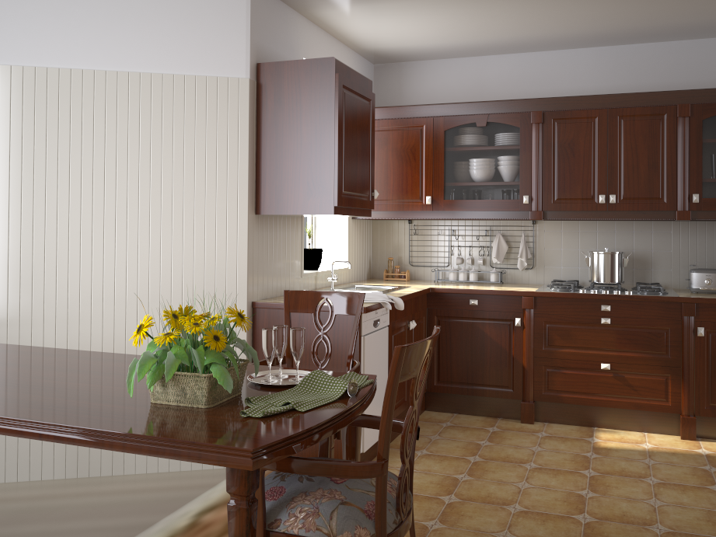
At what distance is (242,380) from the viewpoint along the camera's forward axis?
1808mm

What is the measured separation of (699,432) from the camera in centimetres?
399

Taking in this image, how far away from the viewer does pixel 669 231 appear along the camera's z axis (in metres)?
4.49

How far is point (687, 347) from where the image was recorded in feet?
12.9

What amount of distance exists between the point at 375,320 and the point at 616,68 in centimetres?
253

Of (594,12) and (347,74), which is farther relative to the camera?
(594,12)

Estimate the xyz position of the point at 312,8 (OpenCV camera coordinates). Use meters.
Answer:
(-0.26, -1.48, 3.83)

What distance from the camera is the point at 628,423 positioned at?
412 cm

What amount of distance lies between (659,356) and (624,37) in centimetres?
203

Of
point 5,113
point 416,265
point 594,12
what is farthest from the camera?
point 416,265

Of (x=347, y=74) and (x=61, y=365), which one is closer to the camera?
(x=61, y=365)

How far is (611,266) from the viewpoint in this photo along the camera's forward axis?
4264mm

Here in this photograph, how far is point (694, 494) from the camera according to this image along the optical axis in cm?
315

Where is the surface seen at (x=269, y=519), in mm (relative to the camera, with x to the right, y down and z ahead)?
(-199, 563, 1592)

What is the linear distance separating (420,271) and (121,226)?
7.87 ft

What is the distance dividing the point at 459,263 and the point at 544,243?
0.61m

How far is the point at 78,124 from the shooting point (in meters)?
3.27

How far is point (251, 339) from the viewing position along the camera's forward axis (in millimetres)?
3535

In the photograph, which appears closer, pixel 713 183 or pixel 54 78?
pixel 54 78

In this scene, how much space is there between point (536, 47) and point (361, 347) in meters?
2.55

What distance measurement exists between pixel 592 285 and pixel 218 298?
234 centimetres

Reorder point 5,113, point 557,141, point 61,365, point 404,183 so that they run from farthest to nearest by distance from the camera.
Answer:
point 404,183 → point 557,141 → point 5,113 → point 61,365

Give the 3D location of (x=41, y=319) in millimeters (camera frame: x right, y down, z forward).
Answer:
(-1491, 239, 3289)
